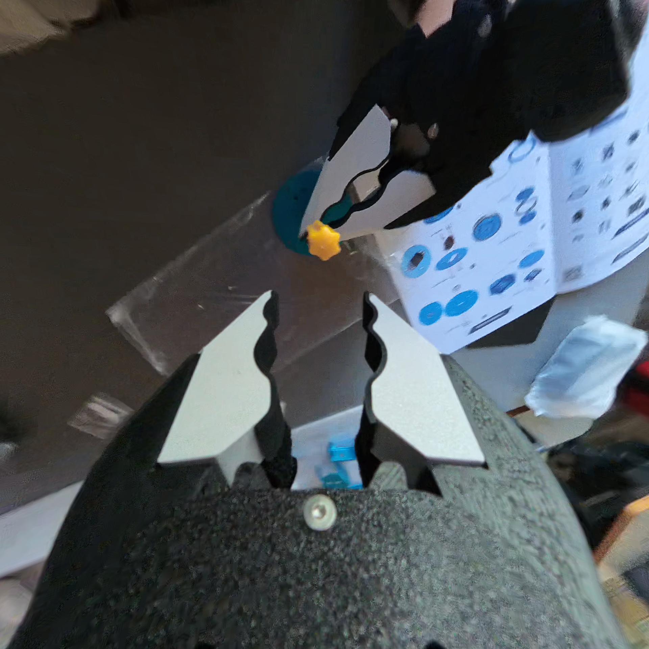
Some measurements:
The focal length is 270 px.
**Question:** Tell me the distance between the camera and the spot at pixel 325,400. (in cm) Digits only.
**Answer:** 39.3

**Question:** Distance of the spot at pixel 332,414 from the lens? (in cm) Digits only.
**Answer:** 40.9

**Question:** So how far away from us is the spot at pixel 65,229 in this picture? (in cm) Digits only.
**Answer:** 23.5

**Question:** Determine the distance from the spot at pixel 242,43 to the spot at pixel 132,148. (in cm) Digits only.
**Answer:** 11.9

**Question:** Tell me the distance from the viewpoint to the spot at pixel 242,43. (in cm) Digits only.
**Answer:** 20.9

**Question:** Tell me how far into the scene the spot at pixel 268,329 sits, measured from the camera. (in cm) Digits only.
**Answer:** 10.5

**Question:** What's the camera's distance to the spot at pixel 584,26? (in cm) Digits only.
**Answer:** 7.3

